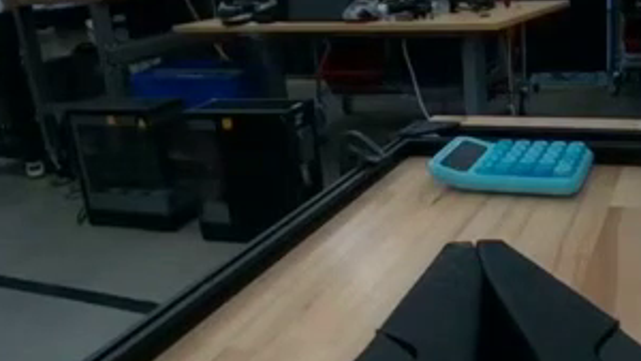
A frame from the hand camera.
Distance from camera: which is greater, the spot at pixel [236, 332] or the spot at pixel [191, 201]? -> spot at pixel [191, 201]
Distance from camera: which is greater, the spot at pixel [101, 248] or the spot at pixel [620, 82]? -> spot at pixel [620, 82]
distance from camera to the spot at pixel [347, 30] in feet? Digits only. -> 9.0
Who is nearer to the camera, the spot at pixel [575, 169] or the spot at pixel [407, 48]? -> spot at pixel [575, 169]
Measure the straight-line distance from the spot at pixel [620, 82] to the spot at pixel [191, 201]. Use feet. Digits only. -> 7.3
